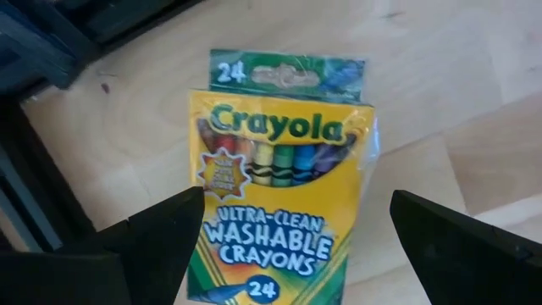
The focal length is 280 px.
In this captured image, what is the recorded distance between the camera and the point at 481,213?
0.441ft

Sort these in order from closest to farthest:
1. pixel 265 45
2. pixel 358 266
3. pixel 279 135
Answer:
pixel 279 135 → pixel 265 45 → pixel 358 266

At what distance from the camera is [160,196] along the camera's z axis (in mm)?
148

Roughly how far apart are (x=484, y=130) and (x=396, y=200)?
0.063 m

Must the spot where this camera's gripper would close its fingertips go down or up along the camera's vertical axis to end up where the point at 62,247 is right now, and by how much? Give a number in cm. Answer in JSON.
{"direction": "down", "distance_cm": 2.9}

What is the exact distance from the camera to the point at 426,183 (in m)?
0.133

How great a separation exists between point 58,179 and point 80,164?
15 millimetres

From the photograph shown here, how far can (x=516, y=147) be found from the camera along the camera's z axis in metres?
0.126

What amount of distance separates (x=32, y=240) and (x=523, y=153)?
245mm

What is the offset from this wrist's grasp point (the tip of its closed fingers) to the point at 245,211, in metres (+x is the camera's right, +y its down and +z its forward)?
(-0.022, 0.004, 0.003)

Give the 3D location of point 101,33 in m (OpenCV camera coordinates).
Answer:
(-0.073, -0.051, 0.115)

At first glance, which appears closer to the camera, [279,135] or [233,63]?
[279,135]

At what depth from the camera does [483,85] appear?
4.76 inches

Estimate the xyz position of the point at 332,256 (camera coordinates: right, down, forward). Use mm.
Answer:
(25, 42, 114)

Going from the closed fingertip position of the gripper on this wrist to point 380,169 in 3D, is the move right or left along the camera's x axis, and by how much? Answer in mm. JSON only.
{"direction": "right", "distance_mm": 42}

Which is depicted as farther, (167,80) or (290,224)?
(167,80)

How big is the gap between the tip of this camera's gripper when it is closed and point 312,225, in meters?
0.011

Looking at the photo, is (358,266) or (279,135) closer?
(279,135)

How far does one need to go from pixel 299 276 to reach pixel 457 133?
0.098 m

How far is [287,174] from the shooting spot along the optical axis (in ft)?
0.354

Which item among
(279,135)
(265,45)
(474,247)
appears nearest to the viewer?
(474,247)

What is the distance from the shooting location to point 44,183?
0.142 m

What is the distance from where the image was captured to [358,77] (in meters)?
0.125

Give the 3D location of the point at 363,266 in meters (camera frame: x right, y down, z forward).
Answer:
(0.048, 0.060, 0.147)

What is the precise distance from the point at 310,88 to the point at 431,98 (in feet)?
0.182

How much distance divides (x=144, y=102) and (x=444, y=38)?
5.62 inches

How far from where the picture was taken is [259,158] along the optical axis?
0.353 feet
